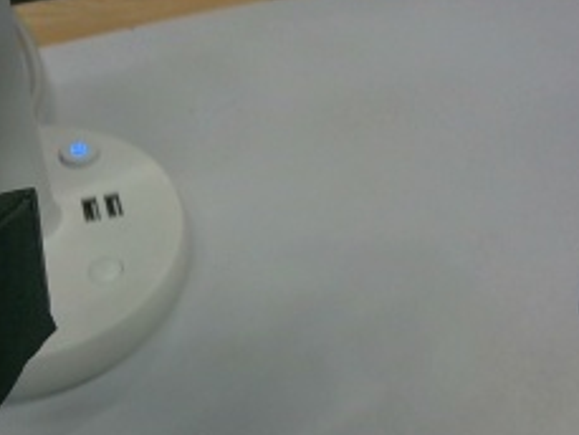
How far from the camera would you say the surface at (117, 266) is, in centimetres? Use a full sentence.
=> From the viewpoint of this photo, the surface at (117, 266) is 19.3 cm away.
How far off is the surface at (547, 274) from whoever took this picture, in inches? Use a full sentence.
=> The surface at (547, 274) has a depth from the camera of 10.2 in.
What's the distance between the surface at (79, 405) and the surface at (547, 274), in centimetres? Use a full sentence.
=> The actual distance between the surface at (79, 405) and the surface at (547, 274) is close to 20.8 cm.
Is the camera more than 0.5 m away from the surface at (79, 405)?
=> no
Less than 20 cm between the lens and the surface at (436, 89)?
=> no
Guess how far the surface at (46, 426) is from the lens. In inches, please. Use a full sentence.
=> The z-distance from the camera to the surface at (46, 426) is 7.2 in.
